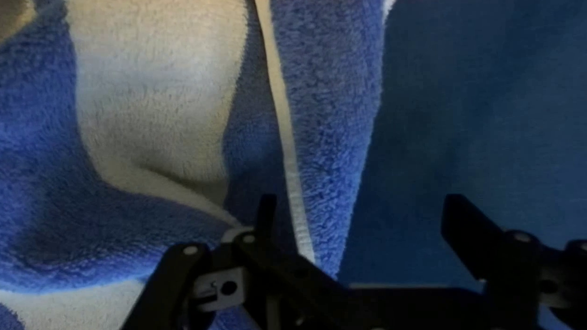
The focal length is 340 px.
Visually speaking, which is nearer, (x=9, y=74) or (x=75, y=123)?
(x=9, y=74)

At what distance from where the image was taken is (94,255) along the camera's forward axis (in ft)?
0.44

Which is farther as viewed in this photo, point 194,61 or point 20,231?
point 194,61

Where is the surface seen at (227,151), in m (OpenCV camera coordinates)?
(-0.032, -0.007, 0.169)

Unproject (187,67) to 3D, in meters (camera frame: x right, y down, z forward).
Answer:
(-0.046, -0.042, 0.150)

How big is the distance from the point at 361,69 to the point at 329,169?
42mm

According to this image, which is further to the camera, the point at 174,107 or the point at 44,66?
the point at 174,107

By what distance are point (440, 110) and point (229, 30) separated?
105 mm

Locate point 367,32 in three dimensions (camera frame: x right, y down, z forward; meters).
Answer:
(0.029, -0.051, 0.133)

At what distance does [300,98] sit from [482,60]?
9.0cm

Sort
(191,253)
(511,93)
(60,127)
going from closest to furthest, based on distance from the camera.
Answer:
(191,253), (60,127), (511,93)

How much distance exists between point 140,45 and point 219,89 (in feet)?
0.12

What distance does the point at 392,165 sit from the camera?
6.85 inches

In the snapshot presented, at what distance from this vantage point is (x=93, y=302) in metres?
0.18

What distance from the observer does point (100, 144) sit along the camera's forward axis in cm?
15.4

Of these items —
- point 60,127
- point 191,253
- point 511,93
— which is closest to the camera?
point 191,253

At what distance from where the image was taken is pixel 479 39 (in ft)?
0.52

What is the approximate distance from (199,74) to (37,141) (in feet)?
0.22

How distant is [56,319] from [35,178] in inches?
3.88

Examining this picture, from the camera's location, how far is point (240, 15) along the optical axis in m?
0.15

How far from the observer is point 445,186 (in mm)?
170

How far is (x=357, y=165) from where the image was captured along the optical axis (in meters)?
0.15

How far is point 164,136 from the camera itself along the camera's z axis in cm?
16.3
